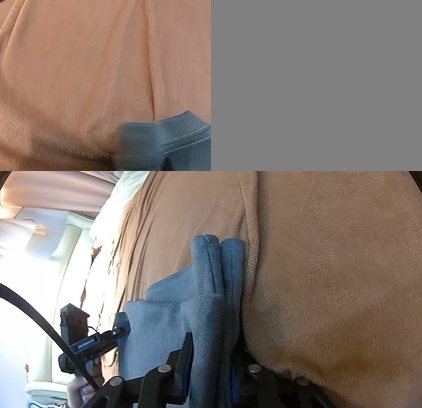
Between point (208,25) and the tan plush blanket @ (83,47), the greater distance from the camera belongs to point (208,25).
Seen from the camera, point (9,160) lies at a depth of 86 mm.
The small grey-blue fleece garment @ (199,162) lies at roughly 111 mm from the camera.
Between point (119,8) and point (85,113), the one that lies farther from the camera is point (119,8).
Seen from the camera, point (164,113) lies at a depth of 132 mm.
